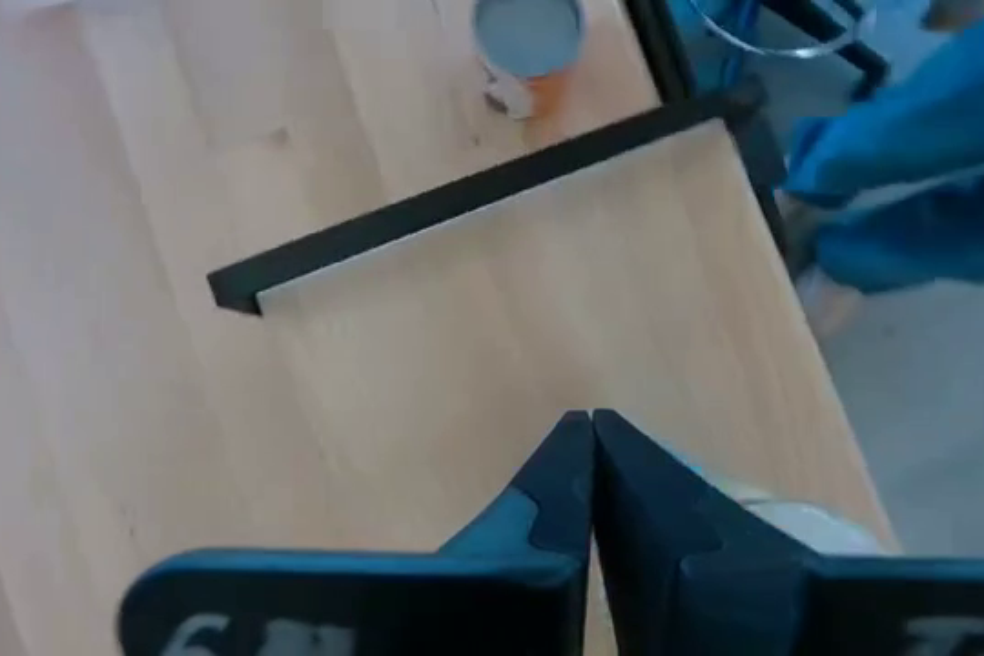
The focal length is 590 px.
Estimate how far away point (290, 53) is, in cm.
37.5
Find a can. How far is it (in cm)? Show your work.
Position in the image: (529, 30)
Edges: (481, 59), (576, 59)
Apparent span = 576 - 481 = 95 px
Actual span: about 5.4 cm
Depth = focal length * actual span / apparent span = 590 * 5.4 / 95 = 33.5 cm
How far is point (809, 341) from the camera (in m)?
0.239
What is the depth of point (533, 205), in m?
0.230
